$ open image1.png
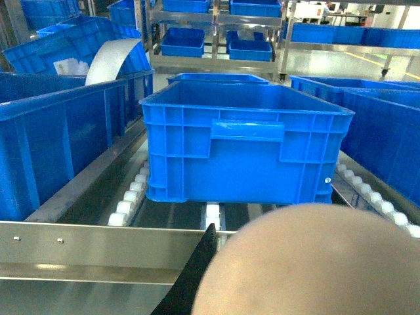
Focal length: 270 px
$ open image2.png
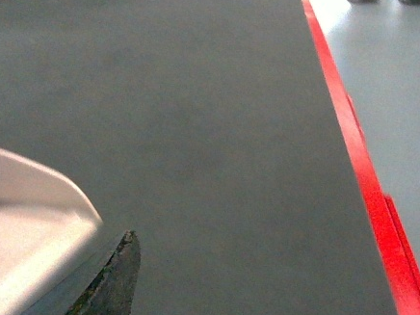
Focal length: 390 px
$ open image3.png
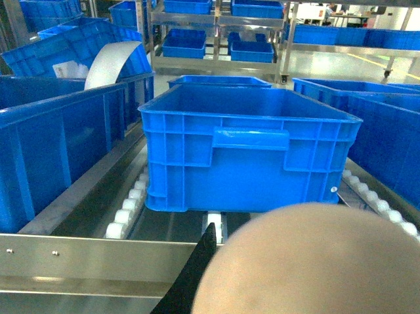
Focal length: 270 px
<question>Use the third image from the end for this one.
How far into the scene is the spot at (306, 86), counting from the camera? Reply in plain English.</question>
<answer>Close to 98.0 centimetres.</answer>
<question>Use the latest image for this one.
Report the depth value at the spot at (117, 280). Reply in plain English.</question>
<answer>The camera is 33.5 centimetres from the spot at (117, 280).</answer>
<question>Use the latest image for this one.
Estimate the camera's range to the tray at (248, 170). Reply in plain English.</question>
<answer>Estimated at 38.2 centimetres.</answer>
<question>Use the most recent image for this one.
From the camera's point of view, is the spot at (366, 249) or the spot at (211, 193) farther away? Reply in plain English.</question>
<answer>That's the spot at (211, 193).</answer>
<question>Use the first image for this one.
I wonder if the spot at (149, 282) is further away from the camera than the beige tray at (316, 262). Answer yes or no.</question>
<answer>Yes</answer>
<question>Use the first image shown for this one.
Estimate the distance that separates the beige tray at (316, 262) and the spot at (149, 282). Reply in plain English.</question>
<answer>Around 34.9 centimetres.</answer>
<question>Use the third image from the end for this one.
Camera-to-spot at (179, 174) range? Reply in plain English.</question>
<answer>40.4 centimetres, roughly.</answer>
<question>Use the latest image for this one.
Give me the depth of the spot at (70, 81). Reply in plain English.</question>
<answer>70.3 centimetres.</answer>
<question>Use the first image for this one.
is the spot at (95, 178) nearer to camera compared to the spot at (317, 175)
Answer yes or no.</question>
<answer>No</answer>
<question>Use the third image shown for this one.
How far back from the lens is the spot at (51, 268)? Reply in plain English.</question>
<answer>Its depth is about 32.7 centimetres.</answer>
